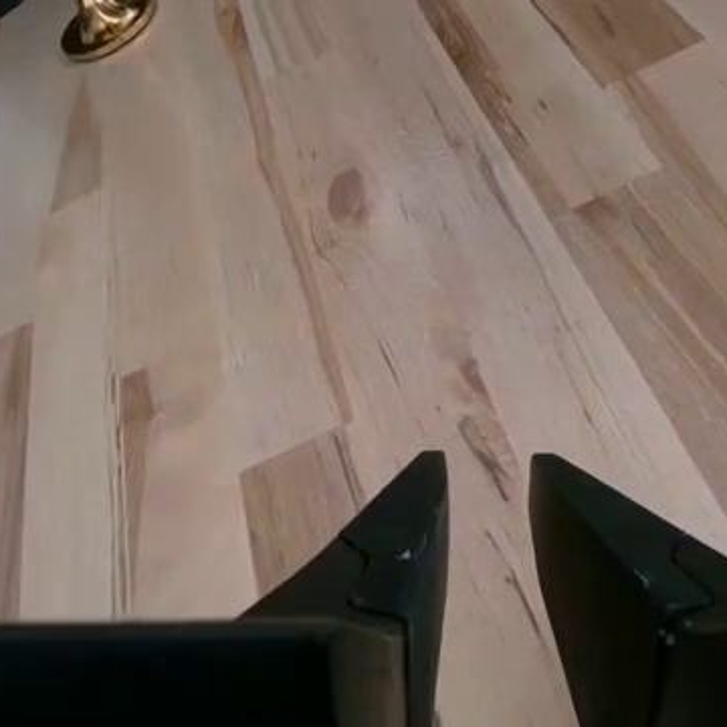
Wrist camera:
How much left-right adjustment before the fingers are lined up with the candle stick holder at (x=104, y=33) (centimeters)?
Left 21.9 cm
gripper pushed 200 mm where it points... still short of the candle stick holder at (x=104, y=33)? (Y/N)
Y
